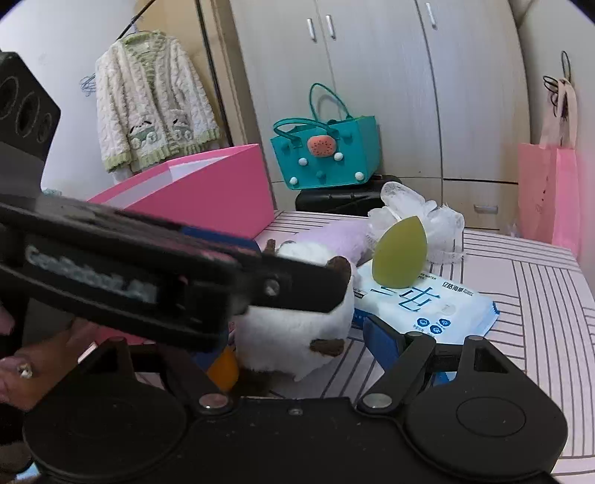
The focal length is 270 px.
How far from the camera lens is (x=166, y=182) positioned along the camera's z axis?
432mm

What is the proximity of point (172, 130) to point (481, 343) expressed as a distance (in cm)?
127.6

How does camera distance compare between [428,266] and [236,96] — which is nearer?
[428,266]

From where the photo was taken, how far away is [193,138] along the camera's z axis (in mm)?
1125

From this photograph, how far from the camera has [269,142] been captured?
3.515ft

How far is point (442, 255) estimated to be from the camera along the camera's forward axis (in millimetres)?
248

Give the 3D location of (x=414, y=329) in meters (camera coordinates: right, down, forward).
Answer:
(0.072, 0.042, 0.153)

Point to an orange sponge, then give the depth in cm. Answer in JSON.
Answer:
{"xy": [223, 369], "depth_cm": 14.3}

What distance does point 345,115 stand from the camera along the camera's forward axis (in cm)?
88.3

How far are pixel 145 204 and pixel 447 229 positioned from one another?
0.255 m

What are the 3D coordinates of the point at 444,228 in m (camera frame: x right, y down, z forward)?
(0.125, -0.026, 0.208)

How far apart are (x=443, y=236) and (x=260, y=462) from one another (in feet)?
0.732

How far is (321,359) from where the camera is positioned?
0.145 m

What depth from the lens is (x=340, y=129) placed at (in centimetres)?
74.3

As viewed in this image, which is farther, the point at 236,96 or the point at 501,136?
the point at 236,96

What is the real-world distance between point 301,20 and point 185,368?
1.112m

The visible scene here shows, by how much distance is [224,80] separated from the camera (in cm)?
108.2

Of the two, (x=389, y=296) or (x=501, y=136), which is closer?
(x=389, y=296)
